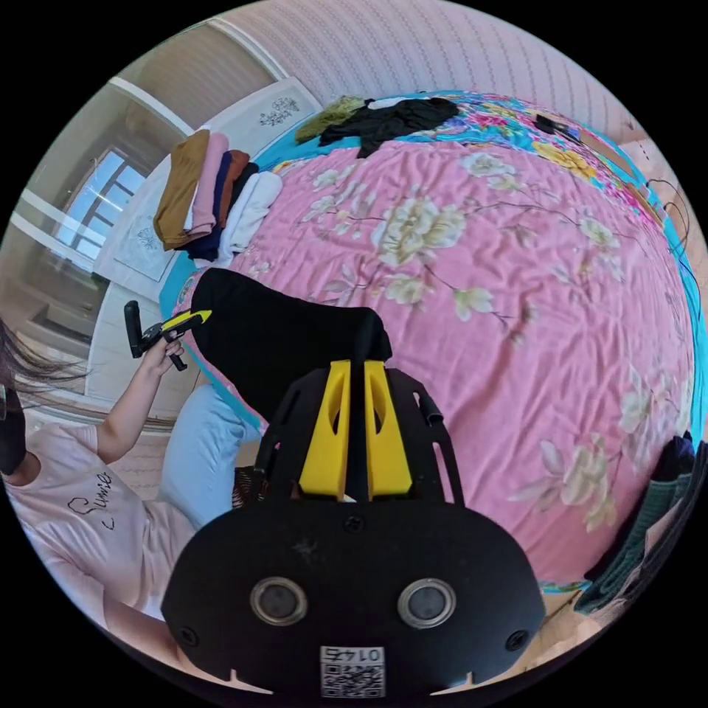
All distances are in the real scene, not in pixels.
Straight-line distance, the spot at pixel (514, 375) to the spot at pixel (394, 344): 6.9 inches.
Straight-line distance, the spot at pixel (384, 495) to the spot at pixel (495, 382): 9.7 inches.
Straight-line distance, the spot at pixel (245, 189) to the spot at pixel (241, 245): 8.0 inches.
